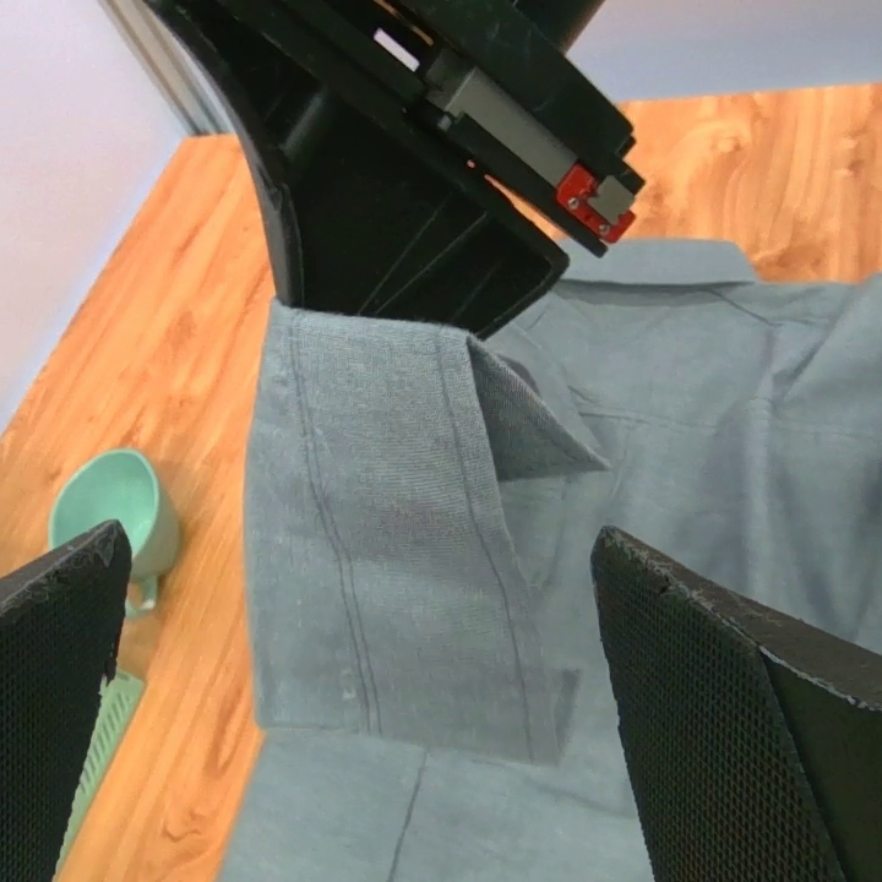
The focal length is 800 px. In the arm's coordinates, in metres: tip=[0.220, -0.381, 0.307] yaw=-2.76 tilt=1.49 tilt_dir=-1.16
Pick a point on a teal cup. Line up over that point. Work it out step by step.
Teal cup: pixel (114, 491)
Going straight down, the gripper lands at: (611, 821)
Error right in the image ≈ -0.297 m
Error up in the image ≈ 0.226 m
Image right, in the arm's axes = (cos(yaw), sin(yaw)) = (cos(-2.76), sin(-2.76)) = (-0.928, -0.372)
Image up, in the arm's axes = (-sin(yaw), cos(yaw)) = (0.372, -0.928)
Move = error right × image right + error up × image up = -0.297 × (-0.928, -0.372) + 0.226 × (0.372, -0.928) = (0.360, -0.099) m
New position = tip + move = (0.220, -0.381) + (0.360, -0.099) = (0.580, -0.480) m
Distance to move = √(0.360² + (-0.099)²) = 0.373 m
Lined up already (within 0.02 m)? 0.373 ≥ 0.02, so no
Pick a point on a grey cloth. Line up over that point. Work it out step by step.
Grey cloth: pixel (762, 436)
Going straight down, the gripper lands at: (611, 821)
Error right in the image ≈ 0.109 m
Error up in the image ≈ 0.163 m
Image right, in the arm's axes = (cos(yaw), sin(yaw)) = (cos(-2.76), sin(-2.76)) = (-0.928, -0.372)
Image up, in the arm's axes = (-sin(yaw), cos(yaw)) = (0.372, -0.928)
Move = error right × image right + error up × image up = 0.109 × (-0.928, -0.372) + 0.163 × (0.372, -0.928) = (-0.041, -0.192) m
New position = tip + move = (0.220, -0.381) + (-0.041, -0.192) = (0.179, -0.573) m
Distance to move = √((-0.041)² + (-0.192)²) = 0.196 m
Lined up already (within 0.02 m)? 0.196 ≥ 0.02, so no
